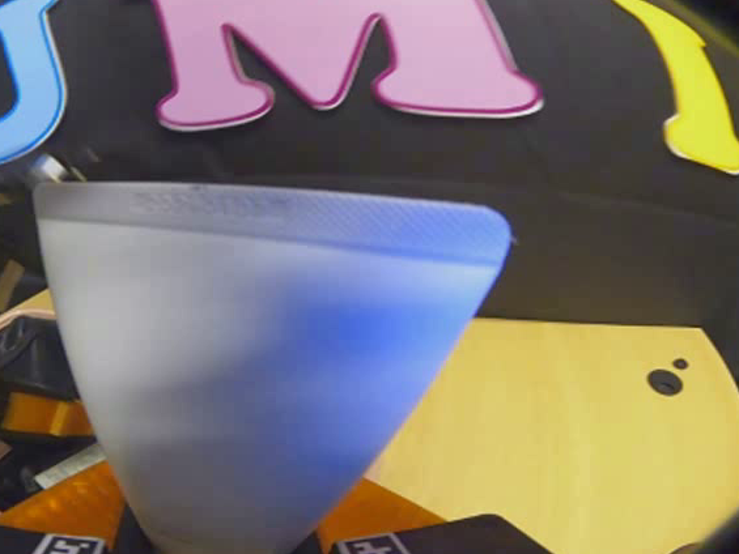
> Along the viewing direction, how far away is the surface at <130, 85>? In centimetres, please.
33.5 centimetres
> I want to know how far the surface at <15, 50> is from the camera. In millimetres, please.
285 millimetres
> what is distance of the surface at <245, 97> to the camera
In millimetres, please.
350 millimetres
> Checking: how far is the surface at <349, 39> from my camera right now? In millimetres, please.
319 millimetres
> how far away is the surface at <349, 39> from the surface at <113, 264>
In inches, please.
14.4 inches
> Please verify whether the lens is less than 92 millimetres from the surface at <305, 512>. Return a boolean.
true
